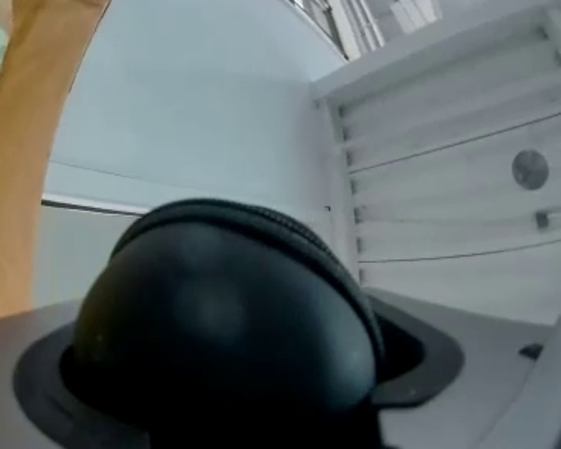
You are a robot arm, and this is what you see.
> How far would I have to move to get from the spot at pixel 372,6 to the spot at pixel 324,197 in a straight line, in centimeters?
478.9 centimeters
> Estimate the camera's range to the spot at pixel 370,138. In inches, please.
67.4 inches
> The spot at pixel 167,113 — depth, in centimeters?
79.3 centimeters
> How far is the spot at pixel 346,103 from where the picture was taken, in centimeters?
180.8 centimeters
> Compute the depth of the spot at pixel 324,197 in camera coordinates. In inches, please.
66.9 inches
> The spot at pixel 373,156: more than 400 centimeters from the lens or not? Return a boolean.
false
